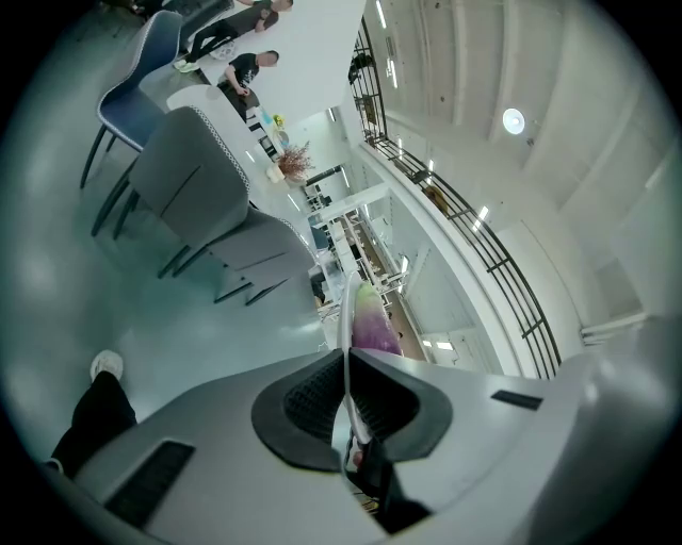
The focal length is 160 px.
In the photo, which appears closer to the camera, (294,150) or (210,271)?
(294,150)

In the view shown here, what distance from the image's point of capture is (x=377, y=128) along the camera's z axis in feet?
14.706

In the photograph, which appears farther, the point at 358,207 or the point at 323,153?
the point at 323,153

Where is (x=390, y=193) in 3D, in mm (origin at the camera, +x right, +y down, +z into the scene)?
(1161, -1924, 3668)

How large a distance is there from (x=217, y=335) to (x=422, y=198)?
386.0 cm

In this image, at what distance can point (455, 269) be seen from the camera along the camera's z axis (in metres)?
2.451

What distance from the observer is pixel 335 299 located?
297.1cm

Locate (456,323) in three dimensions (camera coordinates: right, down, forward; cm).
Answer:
(281.0, 129.8, 342.9)

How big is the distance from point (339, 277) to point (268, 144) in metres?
2.854

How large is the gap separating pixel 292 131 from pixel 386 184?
152.12 inches

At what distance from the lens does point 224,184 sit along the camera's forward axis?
0.349m

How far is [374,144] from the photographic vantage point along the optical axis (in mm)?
4740

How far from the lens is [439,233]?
2755 millimetres

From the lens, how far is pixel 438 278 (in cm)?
353.5

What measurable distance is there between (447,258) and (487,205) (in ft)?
12.407

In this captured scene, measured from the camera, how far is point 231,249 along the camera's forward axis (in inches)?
24.07

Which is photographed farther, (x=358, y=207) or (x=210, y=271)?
(x=358, y=207)

